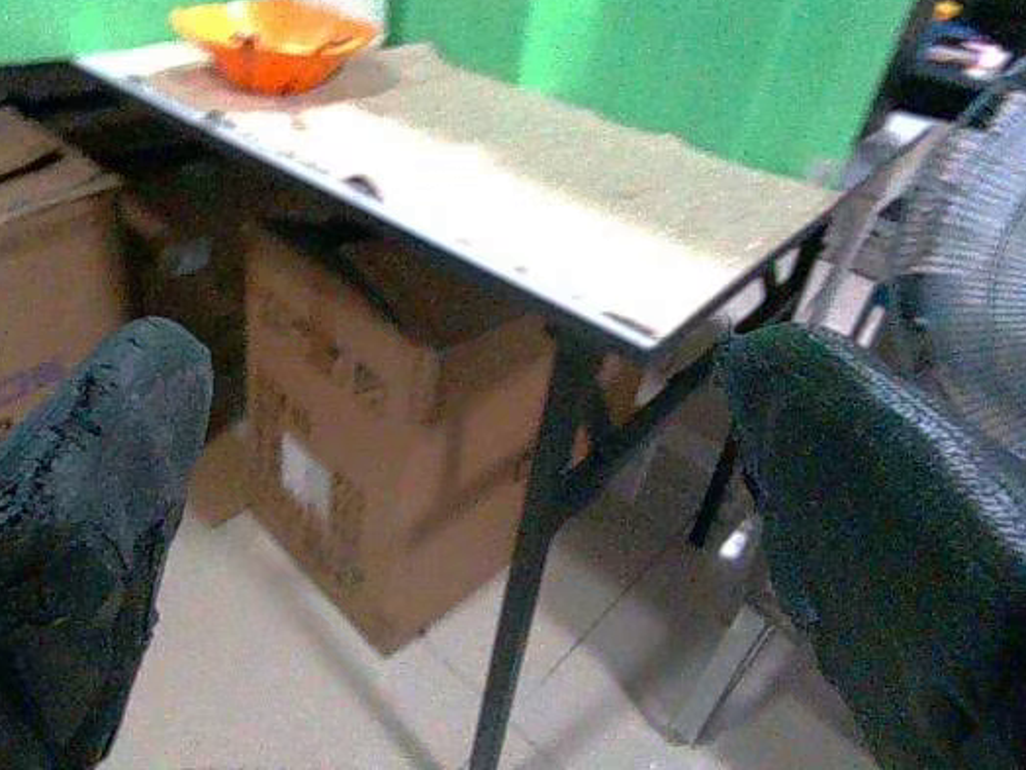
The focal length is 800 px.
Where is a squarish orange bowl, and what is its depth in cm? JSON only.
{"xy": [279, 63], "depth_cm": 71.1}
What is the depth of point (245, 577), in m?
1.055
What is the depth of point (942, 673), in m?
0.064
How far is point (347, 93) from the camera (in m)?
0.770
